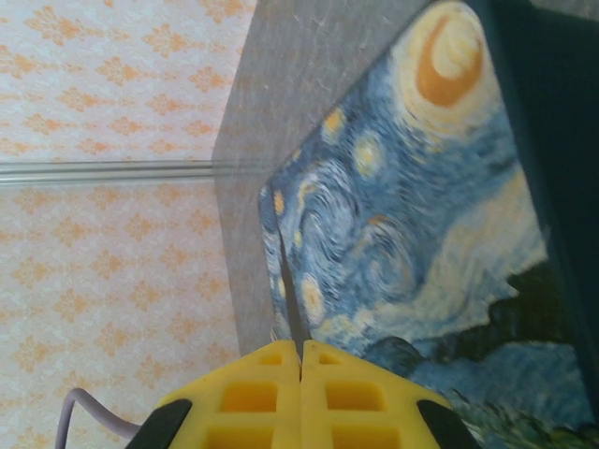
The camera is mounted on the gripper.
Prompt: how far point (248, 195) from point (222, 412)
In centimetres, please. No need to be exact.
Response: The vector from point (248, 195) to point (222, 412) has a length of 48 cm.

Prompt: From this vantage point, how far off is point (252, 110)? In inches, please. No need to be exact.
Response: The depth of point (252, 110) is 19 in.

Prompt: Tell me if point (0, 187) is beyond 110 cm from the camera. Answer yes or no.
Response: no

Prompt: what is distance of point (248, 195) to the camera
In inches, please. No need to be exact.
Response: Point (248, 195) appears at a camera distance of 21 in.

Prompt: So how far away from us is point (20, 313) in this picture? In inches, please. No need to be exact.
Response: Point (20, 313) has a depth from the camera of 25 in.

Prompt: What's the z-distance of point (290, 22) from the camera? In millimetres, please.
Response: The range from the camera to point (290, 22) is 344 mm.

